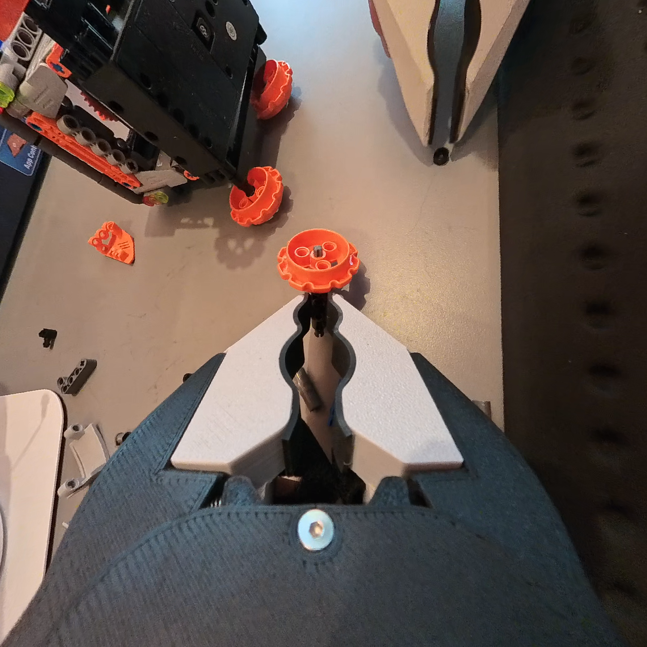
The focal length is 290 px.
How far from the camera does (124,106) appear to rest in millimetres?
127

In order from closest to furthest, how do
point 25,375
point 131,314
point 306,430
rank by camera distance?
point 306,430, point 131,314, point 25,375

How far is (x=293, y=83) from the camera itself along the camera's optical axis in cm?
20.8

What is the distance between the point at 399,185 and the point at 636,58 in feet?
0.316

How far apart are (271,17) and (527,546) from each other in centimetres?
34.0

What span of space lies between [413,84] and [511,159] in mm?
55

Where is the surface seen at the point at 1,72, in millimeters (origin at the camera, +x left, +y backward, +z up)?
(148, -134, 115)

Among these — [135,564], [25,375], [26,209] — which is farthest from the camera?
[26,209]

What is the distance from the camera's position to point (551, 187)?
4.71 inches

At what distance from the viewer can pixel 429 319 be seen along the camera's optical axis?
14.2 centimetres

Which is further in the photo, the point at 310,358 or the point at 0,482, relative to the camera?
the point at 0,482

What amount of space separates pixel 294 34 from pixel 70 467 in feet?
1.154

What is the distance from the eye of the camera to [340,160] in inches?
7.10

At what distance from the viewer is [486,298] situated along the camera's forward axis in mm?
136

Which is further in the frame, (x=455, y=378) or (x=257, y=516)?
(x=455, y=378)

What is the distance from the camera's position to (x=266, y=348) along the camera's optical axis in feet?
0.318

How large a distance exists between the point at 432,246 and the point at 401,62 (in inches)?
3.17

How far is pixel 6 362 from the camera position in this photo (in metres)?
0.255

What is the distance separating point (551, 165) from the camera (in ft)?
0.398

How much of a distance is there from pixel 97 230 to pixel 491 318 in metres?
0.306

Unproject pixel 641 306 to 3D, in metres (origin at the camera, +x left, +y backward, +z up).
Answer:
(-0.108, -0.101, 0.005)

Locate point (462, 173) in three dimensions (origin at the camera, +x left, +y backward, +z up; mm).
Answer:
(-71, -153, 77)

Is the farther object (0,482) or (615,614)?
(0,482)
